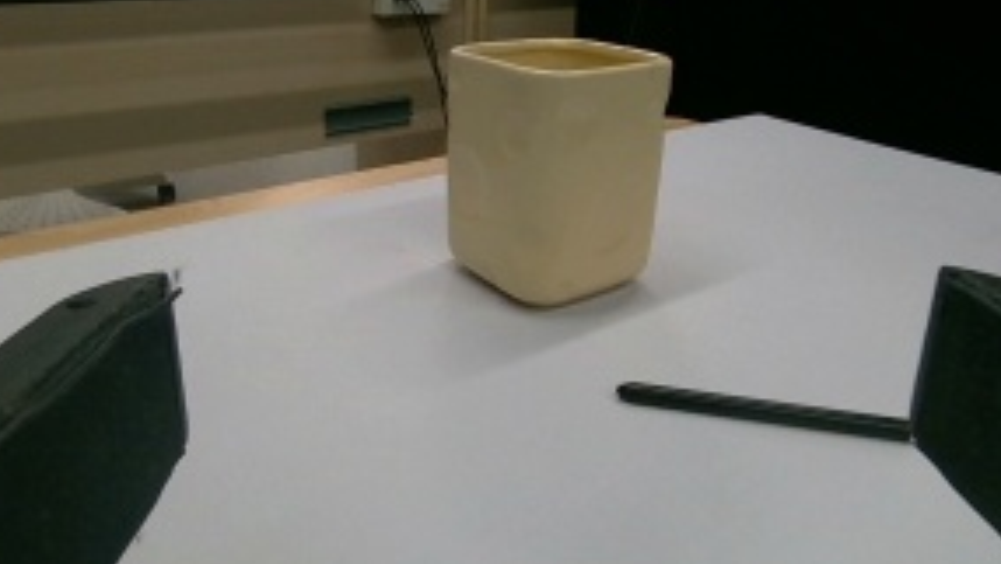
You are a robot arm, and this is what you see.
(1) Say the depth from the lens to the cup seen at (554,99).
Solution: roughly 305 mm
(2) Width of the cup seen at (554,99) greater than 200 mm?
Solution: no
